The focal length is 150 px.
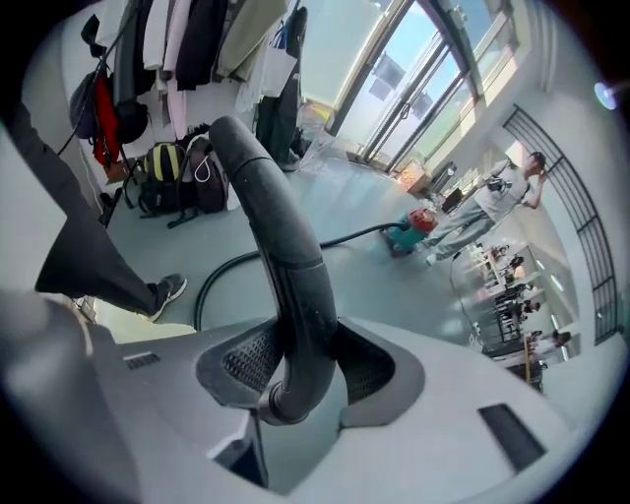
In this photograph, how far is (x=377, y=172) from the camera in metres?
2.407

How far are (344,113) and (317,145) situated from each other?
630mm

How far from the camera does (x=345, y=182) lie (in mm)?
1709

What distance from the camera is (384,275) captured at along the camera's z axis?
118.1 cm

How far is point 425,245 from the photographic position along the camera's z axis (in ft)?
5.737

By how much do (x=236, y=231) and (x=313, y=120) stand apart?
1.512 meters

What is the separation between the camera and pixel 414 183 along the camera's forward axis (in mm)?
2460

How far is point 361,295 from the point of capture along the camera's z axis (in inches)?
39.26

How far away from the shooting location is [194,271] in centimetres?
68.0

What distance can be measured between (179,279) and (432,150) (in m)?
4.350

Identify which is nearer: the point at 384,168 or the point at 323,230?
the point at 323,230

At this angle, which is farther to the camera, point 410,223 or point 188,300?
point 410,223

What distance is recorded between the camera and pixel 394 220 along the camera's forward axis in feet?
5.636

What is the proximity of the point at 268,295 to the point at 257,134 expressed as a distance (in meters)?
1.171

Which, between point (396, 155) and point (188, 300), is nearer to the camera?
point (188, 300)

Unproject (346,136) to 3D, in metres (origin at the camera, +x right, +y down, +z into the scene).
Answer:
(0.456, -1.501, 1.714)

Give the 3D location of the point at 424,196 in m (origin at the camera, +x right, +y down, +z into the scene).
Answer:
(2.752, -1.247, 3.030)

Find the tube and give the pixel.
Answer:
(277, 220)
